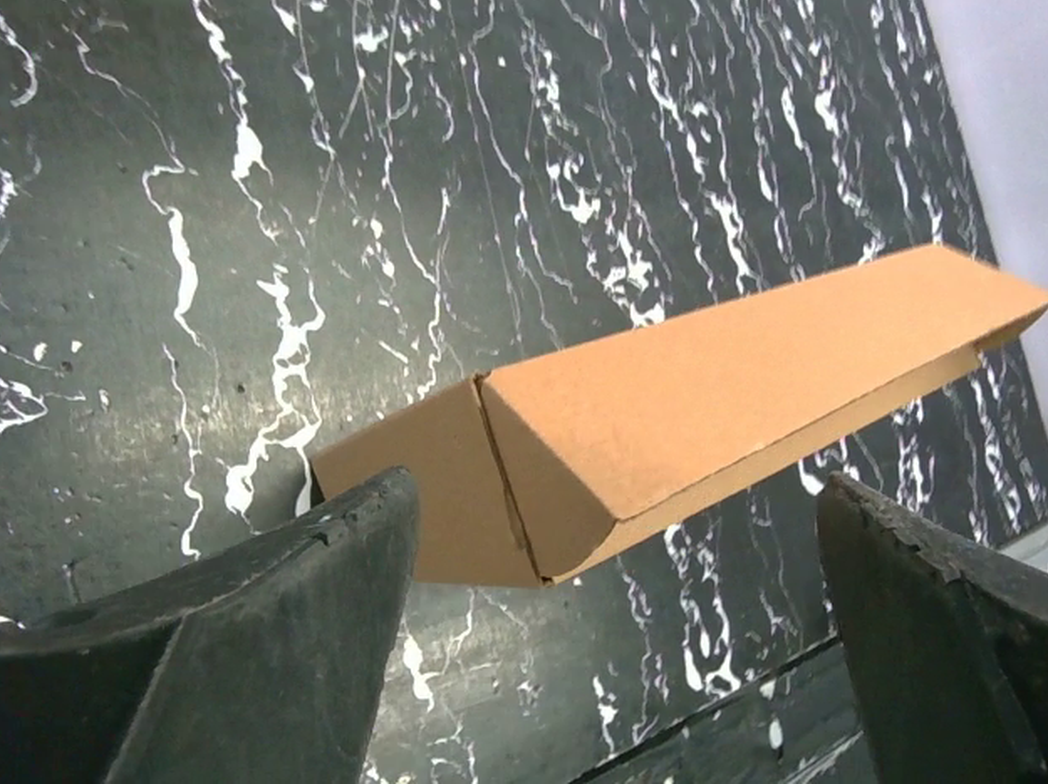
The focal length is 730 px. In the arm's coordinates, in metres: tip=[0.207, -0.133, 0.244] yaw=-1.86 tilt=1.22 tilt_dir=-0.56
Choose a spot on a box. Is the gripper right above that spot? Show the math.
Box: pixel (572, 449)
Spot straight below the gripper: (319, 528)
Offset right in the image ≈ 0.013 m
Offset up in the image ≈ 0.011 m
Image right, in the arm's axes = (cos(yaw), sin(yaw)) = (cos(-1.86), sin(-1.86)) = (-0.285, -0.958)
Image up, in the arm's axes = (-sin(yaw), cos(yaw)) = (0.958, -0.285)
Move = offset right * image right + offset up * image up = 0.013 * (-0.285, -0.958) + 0.011 * (0.958, -0.285) = (0.007, -0.016) m
Target = tip + move = (0.207, -0.133) + (0.007, -0.016) = (0.214, -0.149) m
Distance to move = sqrt(0.007^2 + (-0.016)^2) = 0.017 m
Lined up (within 0.02 m)? 0.017 < 0.02, so yes
